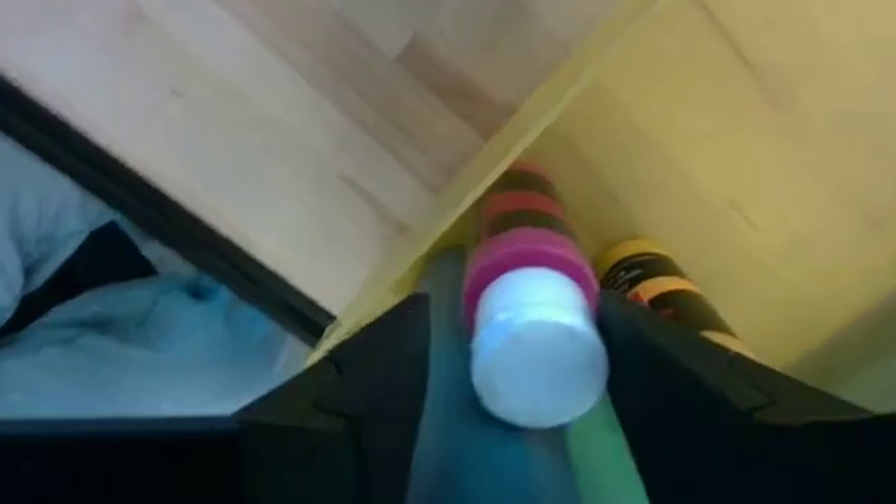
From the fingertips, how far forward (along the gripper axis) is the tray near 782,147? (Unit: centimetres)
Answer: 8.5 centimetres along the approach axis.
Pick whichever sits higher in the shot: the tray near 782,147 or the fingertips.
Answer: The tray near 782,147 is higher in the shot.
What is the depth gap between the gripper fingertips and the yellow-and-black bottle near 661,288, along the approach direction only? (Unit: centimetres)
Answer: About 4.6 centimetres.
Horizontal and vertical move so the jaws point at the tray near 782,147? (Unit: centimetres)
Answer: Shift it 10.2 centimetres to the right and 2.2 centimetres up.
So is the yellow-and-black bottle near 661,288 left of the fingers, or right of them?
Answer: Right.
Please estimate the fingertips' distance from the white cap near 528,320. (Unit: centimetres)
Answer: That's about 1.6 centimetres.
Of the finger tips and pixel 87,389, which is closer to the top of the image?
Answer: The finger tips are nearer the top of the image than pixel 87,389.
